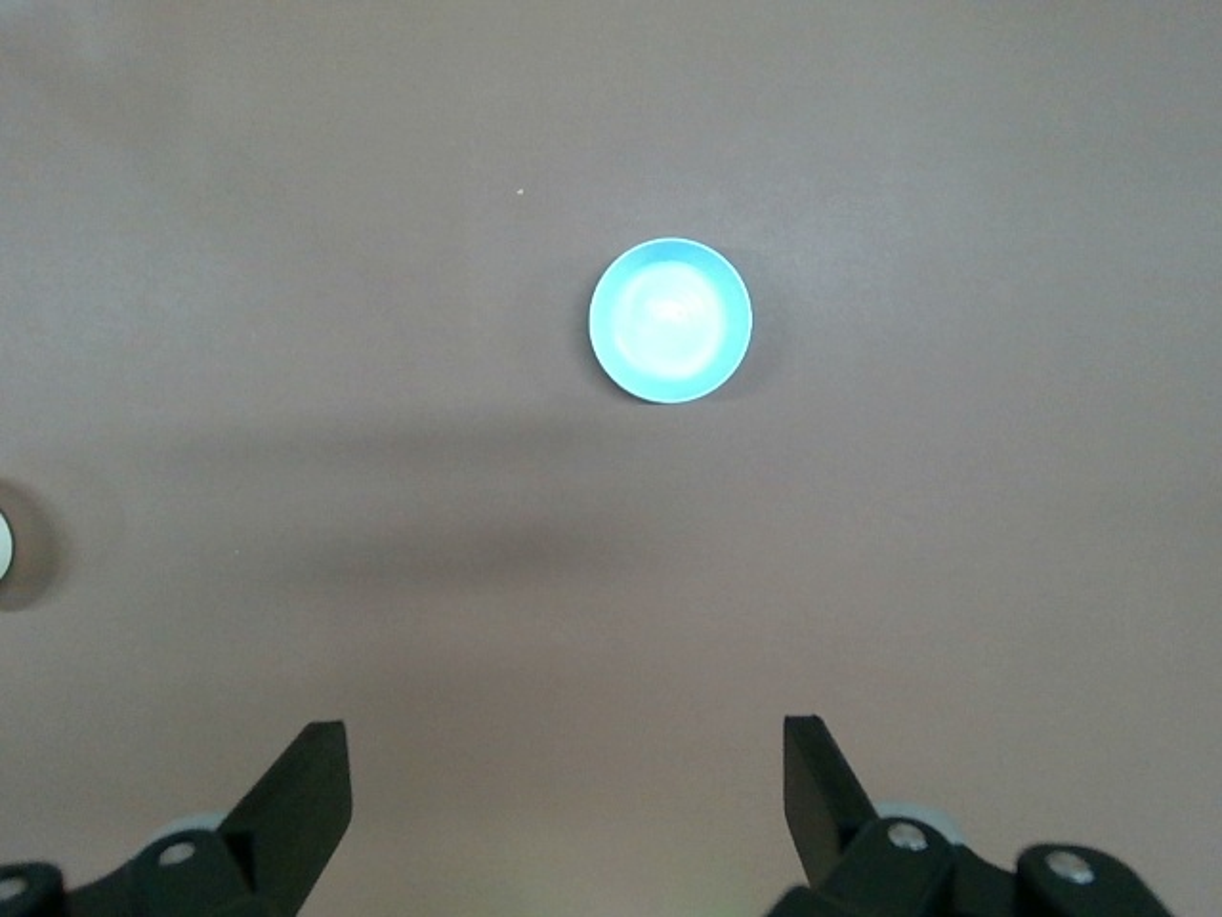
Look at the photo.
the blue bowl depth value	58 centimetres
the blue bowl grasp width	12 centimetres
